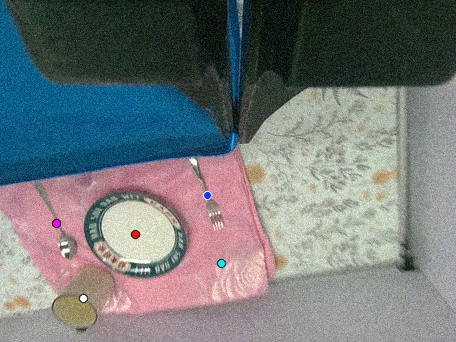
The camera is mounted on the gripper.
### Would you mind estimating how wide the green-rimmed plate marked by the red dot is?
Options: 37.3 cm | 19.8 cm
19.8 cm

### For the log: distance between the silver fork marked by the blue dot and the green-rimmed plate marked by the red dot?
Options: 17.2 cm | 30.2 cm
17.2 cm

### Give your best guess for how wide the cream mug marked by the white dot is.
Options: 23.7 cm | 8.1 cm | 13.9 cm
8.1 cm

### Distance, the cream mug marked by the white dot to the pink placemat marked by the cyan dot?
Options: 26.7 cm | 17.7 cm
26.7 cm

